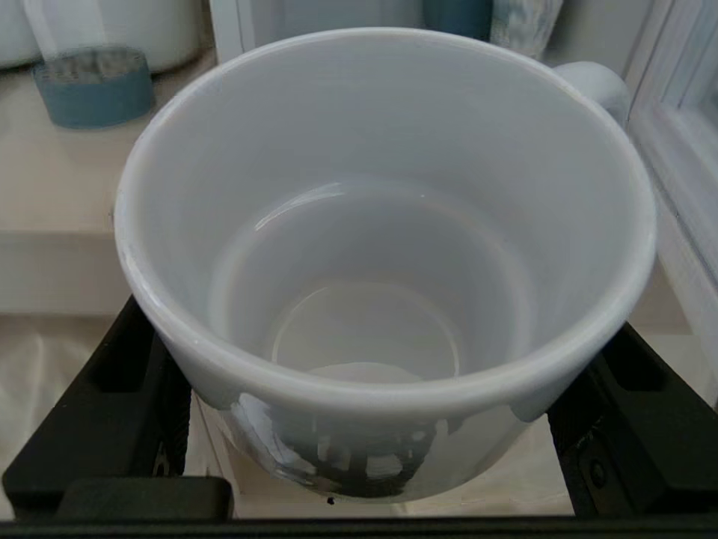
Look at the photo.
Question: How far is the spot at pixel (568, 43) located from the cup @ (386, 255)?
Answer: 18 inches

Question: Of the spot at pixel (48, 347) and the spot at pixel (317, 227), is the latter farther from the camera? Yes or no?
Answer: No.

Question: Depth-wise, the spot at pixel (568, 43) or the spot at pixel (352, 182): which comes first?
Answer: The spot at pixel (352, 182), it seems.

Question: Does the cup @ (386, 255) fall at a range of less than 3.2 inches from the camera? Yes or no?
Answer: No.

